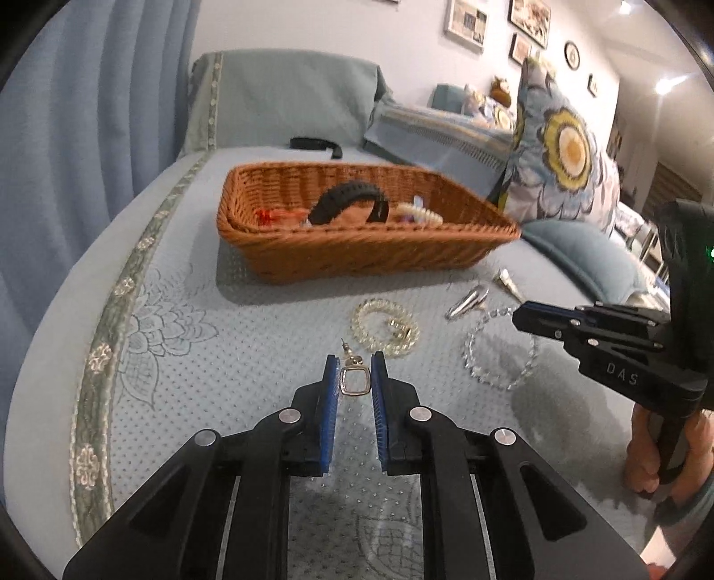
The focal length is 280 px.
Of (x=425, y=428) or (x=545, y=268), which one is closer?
(x=425, y=428)

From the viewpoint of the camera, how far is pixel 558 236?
1.375 feet

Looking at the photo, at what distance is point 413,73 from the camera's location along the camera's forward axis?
1.078m

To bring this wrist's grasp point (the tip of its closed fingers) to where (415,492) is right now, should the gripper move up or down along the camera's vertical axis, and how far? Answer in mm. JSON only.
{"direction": "down", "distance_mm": 66}

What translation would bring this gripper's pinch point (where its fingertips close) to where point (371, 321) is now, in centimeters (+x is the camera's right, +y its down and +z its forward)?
(1.1, -1.5, 7.5)

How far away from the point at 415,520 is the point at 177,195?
20.43 inches

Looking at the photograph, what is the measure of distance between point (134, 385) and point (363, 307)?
0.578ft

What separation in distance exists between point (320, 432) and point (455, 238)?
18.5 cm

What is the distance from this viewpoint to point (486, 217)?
0.291m

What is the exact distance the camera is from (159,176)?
543 mm

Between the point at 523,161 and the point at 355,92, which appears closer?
the point at 523,161

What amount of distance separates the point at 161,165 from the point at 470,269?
3.143 ft

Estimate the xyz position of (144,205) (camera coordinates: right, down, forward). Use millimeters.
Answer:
(-373, -157, 356)

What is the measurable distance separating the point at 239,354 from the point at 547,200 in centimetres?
58.1

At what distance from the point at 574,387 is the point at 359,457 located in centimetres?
19.5

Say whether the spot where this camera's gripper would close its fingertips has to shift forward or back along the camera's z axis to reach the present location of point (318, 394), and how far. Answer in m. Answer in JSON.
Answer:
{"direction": "back", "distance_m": 0.037}

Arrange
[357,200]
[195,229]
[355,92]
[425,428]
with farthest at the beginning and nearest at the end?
1. [355,92]
2. [195,229]
3. [357,200]
4. [425,428]

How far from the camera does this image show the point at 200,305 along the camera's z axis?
0.189 m

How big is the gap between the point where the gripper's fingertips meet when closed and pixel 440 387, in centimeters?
7.0

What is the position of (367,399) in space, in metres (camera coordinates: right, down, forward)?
(0.006, 0.061, 0.153)

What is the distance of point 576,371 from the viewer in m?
0.187

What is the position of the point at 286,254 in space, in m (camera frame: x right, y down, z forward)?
(-0.049, -0.028, 0.187)

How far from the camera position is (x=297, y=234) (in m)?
0.168

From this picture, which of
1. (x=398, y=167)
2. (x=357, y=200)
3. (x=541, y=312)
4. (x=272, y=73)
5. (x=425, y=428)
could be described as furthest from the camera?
(x=272, y=73)

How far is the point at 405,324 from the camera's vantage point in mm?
207

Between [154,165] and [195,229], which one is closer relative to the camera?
[195,229]

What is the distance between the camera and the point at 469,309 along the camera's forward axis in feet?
0.759
